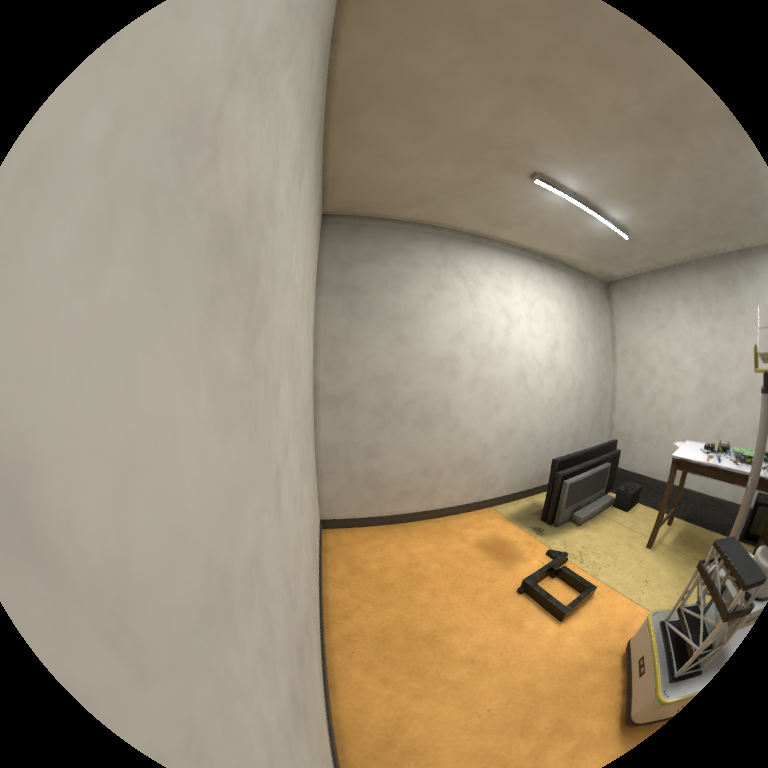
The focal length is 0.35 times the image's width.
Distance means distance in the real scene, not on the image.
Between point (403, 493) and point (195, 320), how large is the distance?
6.875 ft

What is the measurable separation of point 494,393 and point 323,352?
145.2cm

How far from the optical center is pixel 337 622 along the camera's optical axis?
3.130 ft

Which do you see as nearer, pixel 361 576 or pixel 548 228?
pixel 361 576

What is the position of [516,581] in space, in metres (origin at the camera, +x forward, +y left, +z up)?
(1.171, -0.812, -1.210)

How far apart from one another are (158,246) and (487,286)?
7.850 ft

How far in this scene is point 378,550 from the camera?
1643mm

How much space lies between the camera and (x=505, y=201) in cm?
150.5

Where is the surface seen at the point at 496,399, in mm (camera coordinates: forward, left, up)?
(2169, -977, -135)

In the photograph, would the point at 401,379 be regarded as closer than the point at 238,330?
No

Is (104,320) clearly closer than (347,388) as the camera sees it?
Yes

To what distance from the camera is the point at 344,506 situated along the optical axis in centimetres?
193.8

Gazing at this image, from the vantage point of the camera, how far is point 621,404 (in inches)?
96.37

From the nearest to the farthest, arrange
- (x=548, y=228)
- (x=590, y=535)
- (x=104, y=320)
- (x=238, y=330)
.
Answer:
(x=104, y=320) → (x=238, y=330) → (x=590, y=535) → (x=548, y=228)

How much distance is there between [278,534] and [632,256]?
3528 millimetres

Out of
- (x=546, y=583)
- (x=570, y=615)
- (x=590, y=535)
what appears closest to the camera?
(x=570, y=615)

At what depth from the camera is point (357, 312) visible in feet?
6.244

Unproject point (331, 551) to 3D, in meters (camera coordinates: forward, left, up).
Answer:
(1.604, 0.372, -1.187)

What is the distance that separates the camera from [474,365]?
211.1 cm

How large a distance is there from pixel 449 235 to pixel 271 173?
208.5 cm

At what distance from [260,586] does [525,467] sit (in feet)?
8.525

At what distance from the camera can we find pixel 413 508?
2.055 metres

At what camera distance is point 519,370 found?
221.3cm
